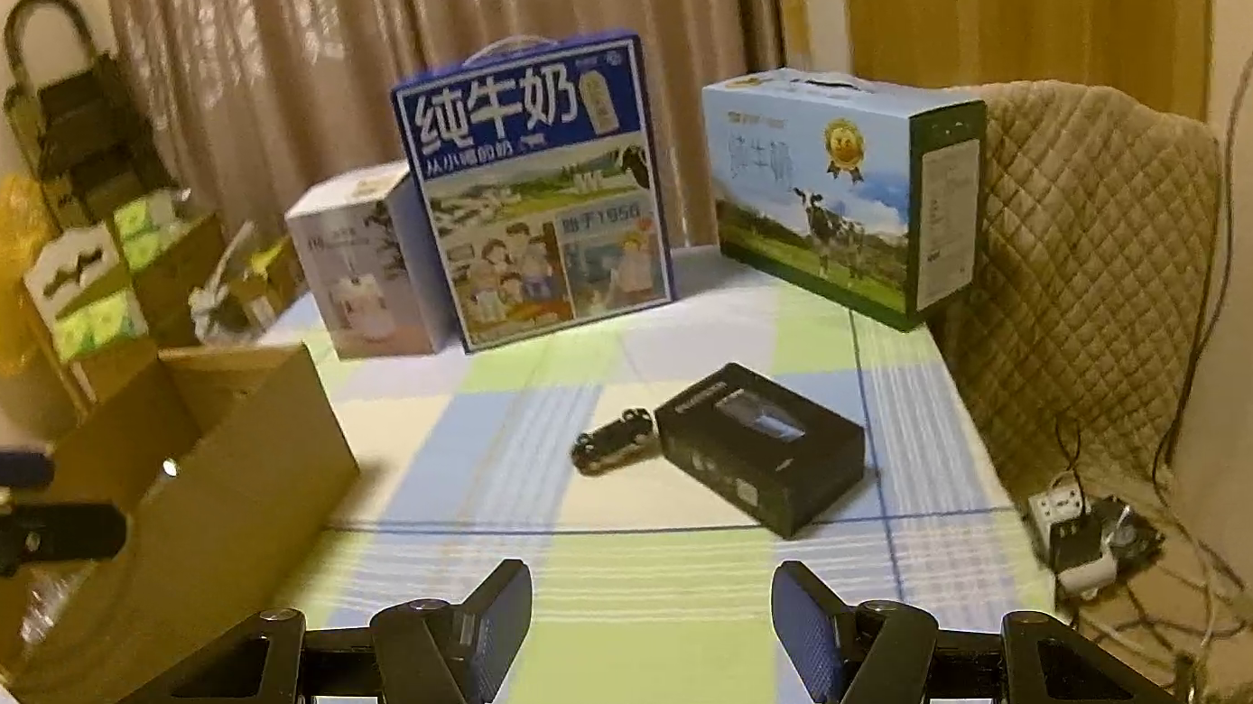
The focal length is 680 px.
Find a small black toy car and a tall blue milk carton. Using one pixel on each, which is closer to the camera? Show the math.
Small black toy car: pixel (613, 440), depth ≈ 50.3 cm
Tall blue milk carton: pixel (535, 186), depth ≈ 59.4 cm
Depths: 50.3 < 59.4
Closer to the camera: small black toy car
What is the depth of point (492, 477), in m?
0.515
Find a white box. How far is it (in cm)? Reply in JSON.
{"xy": [364, 266], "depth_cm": 62.8}
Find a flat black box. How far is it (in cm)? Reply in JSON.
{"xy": [762, 449], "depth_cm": 42.8}
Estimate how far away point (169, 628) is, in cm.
33.1
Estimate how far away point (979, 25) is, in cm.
59.6
